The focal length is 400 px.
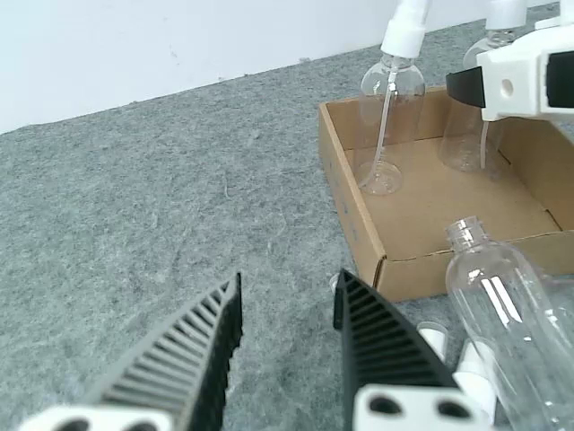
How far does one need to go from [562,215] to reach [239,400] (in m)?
0.240

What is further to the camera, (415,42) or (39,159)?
(39,159)

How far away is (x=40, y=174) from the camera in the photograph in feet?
1.156

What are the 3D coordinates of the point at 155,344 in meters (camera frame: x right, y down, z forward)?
(-0.031, 0.030, 0.097)

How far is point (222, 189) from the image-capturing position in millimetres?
325

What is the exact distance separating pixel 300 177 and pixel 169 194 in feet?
0.349

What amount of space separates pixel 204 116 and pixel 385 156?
18.1 centimetres

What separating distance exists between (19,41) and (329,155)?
0.308 meters

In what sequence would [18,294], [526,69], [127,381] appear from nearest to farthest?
1. [127,381]
2. [526,69]
3. [18,294]

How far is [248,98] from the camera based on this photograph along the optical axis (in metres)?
0.402

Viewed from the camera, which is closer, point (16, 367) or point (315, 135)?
point (16, 367)

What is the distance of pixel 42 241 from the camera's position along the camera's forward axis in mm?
307

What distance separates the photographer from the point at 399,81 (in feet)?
0.798

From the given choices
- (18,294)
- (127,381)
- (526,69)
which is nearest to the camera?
(127,381)

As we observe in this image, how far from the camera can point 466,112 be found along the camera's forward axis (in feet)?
1.011

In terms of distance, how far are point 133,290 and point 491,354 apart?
220 mm

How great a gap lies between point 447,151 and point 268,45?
8.98 inches

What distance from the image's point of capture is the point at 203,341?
9.8 cm

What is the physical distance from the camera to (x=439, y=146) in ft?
1.148

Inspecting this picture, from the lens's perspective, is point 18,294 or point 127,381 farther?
point 18,294

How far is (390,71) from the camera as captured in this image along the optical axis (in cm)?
24.0

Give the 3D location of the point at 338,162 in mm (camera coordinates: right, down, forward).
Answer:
(36, -39, 277)

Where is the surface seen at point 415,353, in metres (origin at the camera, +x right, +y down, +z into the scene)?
(0.032, 0.033, 0.100)
